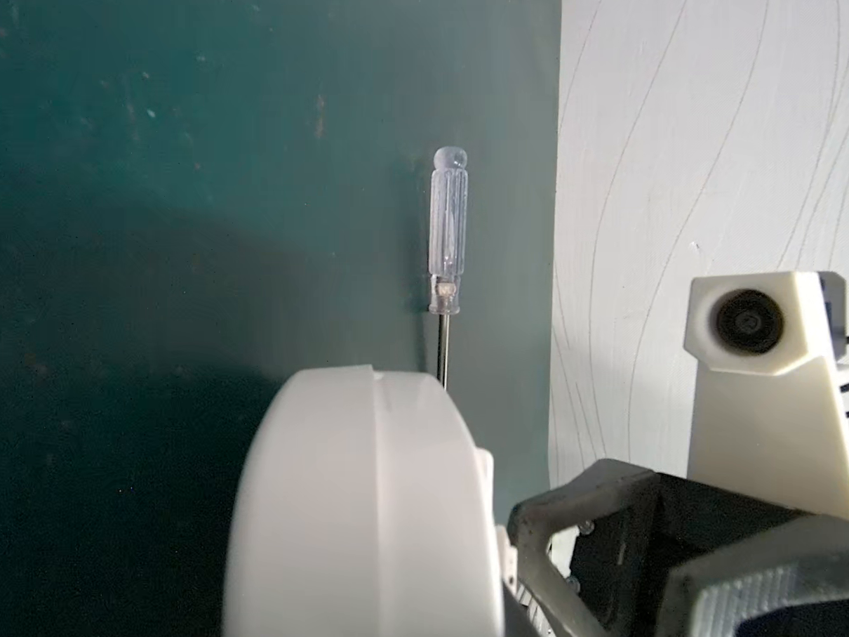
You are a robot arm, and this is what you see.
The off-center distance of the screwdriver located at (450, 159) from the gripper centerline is 3.9 centimeters right.
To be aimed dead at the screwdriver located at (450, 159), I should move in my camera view up.
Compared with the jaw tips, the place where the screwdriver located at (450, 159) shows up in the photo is higher.
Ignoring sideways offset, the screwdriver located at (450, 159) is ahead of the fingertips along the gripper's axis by 16.7 centimeters.
